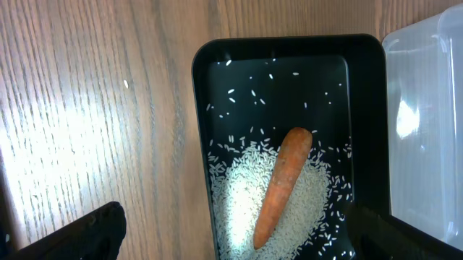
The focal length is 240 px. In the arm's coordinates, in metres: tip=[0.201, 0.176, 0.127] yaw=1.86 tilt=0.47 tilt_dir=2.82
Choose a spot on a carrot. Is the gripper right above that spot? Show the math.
Carrot: at (296, 144)
Where the gripper would land: (192, 153)
Error right in the picture ≈ 0.095 m
Error up in the picture ≈ 0.011 m
Picture right, in the arm's axes = (cos(yaw), sin(yaw)) = (cos(1.86), sin(1.86)) = (-0.285, 0.958)
Picture up, in the arm's axes = (-sin(yaw), cos(yaw)) = (-0.958, -0.285)
Move = error right × picture right + error up × picture up = 0.095 × (-0.285, 0.958) + 0.011 × (-0.958, -0.285) = (-0.038, 0.088) m
New position = tip + move = (0.201, 0.176) + (-0.038, 0.088) = (0.163, 0.264) m
Distance to move = √((-0.038)² + 0.088²) = 0.096 m
Lined up (within 0.02 m)? 0.096 ≥ 0.02, so no
